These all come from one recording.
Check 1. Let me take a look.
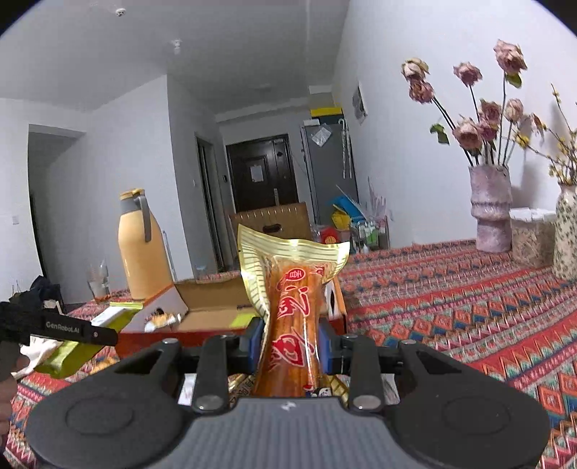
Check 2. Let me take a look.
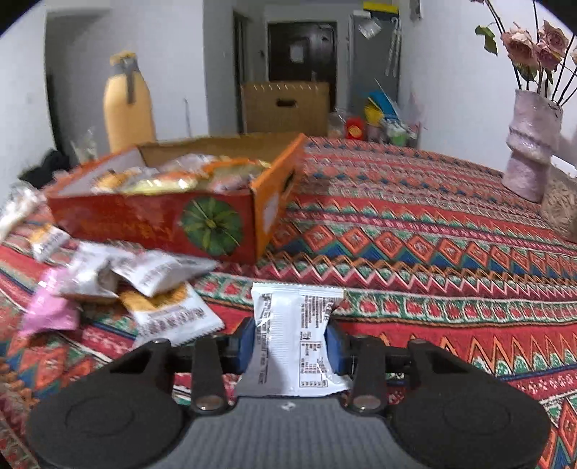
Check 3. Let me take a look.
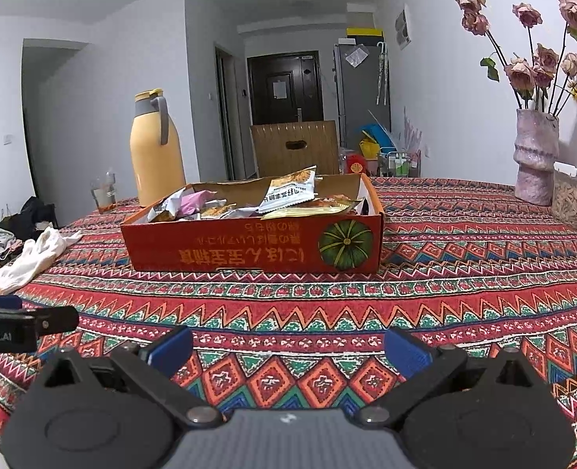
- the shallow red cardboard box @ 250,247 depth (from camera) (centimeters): 32
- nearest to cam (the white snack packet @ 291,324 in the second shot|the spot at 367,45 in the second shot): white snack packet @ 291,324 in the second shot
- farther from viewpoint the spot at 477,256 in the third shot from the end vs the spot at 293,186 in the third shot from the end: spot at 293,186 in the third shot from the end
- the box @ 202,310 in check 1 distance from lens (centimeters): 53
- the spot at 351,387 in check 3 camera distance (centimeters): 18
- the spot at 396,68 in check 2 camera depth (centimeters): 215
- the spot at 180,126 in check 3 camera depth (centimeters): 270
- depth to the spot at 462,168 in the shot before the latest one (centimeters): 50
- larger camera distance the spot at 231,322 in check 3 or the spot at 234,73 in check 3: spot at 234,73 in check 3
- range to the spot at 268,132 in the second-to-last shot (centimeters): 110
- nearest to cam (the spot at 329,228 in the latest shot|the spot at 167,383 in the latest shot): spot at 167,383 in the latest shot
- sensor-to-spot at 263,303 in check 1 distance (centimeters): 14
